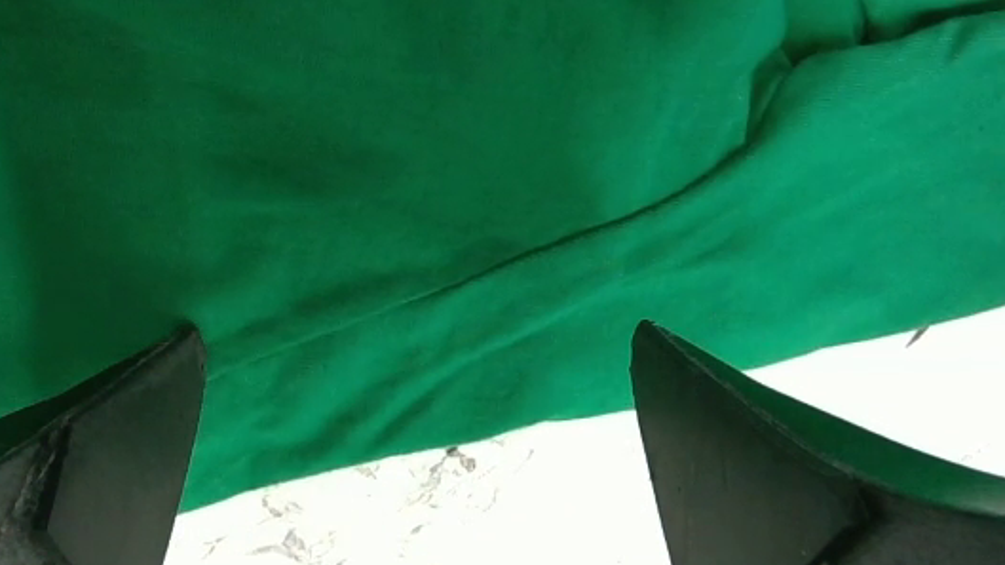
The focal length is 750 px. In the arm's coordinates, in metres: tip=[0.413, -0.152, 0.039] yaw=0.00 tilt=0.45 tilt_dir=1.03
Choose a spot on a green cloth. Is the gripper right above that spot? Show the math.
Green cloth: pixel (415, 94)
Where the gripper would land: (400, 312)
Error right in the image ≈ 0.002 m
Error up in the image ≈ 0.049 m
Image right, in the arm's axes = (cos(yaw), sin(yaw)) = (cos(0.00), sin(0.00)) = (1.000, 0.000)
Image up, in the arm's axes = (-sin(yaw), cos(yaw)) = (0.000, 1.000)
Move = error right · image right + error up · image up = 0.002 · (1.000, 0.000) + 0.049 · (0.000, 1.000) = (0.002, 0.049) m
New position = tip + move = (0.413, -0.152) + (0.002, 0.049) = (0.415, -0.103) m
Distance to move = √(0.002² + 0.049²) = 0.049 m
Lined up (within 0.02 m)? 0.049 ≥ 0.02, so no
